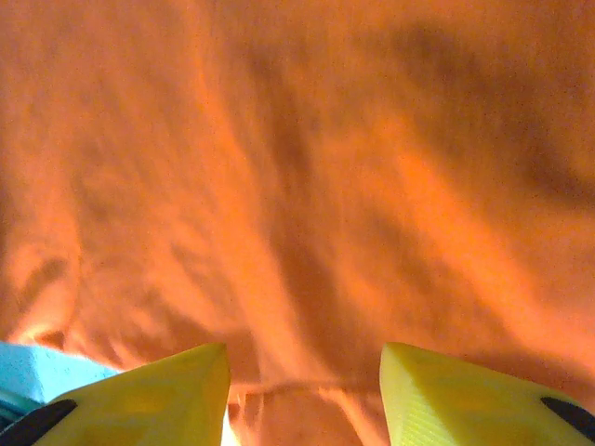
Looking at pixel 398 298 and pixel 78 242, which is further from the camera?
pixel 78 242

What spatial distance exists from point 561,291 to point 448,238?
0.041m

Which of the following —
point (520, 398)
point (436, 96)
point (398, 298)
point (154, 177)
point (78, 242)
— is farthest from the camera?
point (78, 242)

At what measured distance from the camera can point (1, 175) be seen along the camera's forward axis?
27.3 centimetres

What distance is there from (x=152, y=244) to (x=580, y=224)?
8.13 inches

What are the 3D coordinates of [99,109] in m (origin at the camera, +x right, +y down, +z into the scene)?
(-0.112, -0.066, 0.203)

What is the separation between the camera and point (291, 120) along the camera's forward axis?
0.150 m

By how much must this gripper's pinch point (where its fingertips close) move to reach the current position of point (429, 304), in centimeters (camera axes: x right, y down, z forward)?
(5.2, -0.3, 5.7)

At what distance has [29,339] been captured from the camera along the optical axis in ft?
1.080

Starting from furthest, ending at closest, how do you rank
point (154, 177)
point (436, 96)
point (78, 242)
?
1. point (78, 242)
2. point (154, 177)
3. point (436, 96)

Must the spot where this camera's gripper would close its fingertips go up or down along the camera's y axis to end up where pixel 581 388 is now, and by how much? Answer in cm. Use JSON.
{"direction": "down", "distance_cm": 2.4}

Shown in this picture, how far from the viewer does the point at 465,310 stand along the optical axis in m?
0.143

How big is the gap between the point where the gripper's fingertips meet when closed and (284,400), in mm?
120

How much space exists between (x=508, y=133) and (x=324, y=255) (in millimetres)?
86

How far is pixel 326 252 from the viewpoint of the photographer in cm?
16.5

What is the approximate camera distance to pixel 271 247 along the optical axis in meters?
0.178

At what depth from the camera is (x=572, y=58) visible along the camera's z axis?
0.107 metres

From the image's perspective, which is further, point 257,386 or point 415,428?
point 257,386

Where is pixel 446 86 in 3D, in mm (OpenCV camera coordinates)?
(50, -48, 123)

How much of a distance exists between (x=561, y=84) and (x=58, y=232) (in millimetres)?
301

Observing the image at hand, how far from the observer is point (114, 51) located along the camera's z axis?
0.607ft

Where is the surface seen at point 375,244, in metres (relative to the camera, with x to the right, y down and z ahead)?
(0.032, 0.008, 0.153)

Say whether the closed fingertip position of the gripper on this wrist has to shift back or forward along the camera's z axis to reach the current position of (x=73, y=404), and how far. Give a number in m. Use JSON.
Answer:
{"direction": "back", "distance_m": 0.030}

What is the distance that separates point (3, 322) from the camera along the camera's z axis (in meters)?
0.337

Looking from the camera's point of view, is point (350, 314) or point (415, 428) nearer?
point (415, 428)

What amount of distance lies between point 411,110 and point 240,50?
0.253 feet

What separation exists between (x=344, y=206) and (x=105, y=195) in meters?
0.156
